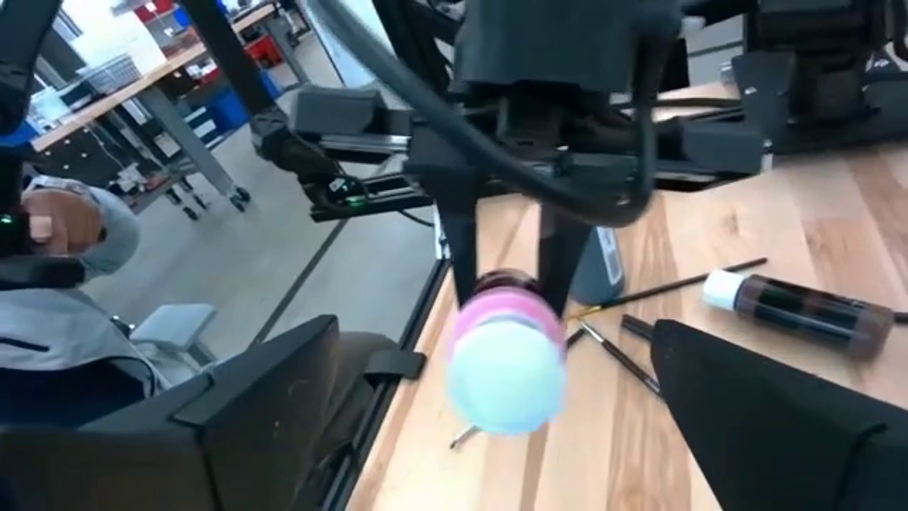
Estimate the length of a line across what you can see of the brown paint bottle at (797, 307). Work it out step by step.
Physical size: about 3.0 cm
Edge pixels: (790, 332), (803, 287)
Apparent size = sqrt((803 - 790)^2 + (332 - 287)^2) = 47 px
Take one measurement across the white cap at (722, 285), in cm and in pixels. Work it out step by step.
Physical size: about 2.6 cm
Edge pixels: (716, 305), (727, 271)
Apparent size = sqrt((727 - 716)^2 + (305 - 271)^2) = 36 px
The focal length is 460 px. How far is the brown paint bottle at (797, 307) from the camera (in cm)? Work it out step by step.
Distance from the camera = focal length * physical size / apparent size = 460 * 3.0 / 47 = 29.4 cm
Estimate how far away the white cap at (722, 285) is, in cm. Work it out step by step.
Distance from the camera = focal length * physical size / apparent size = 460 * 2.6 / 36 = 33.2 cm
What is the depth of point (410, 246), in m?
2.077
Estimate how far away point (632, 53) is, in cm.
13.0
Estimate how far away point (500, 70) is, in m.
0.137
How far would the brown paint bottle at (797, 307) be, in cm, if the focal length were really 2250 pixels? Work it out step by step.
Distance from the camera = focal length * physical size / apparent size = 2250 * 3.0 / 47 = 143.6 cm
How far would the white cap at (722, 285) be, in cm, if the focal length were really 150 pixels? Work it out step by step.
Distance from the camera = focal length * physical size / apparent size = 150 * 2.6 / 36 = 10.8 cm
